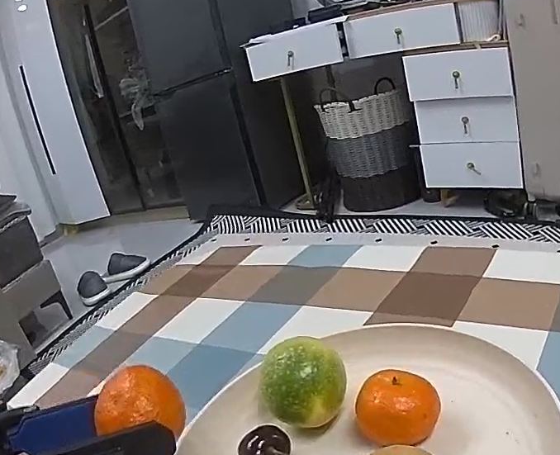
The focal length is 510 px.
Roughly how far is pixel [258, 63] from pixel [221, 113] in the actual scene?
0.30 m
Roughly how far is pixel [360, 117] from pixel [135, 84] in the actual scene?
1.41 m
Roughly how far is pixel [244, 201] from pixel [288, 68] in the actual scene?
0.66 m
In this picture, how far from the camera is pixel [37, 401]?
0.42 m
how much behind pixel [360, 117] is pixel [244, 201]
0.44 m
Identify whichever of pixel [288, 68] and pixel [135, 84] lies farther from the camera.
Pixel [135, 84]
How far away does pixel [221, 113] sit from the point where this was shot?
2.16 m
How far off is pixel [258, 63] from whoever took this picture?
1.97 m
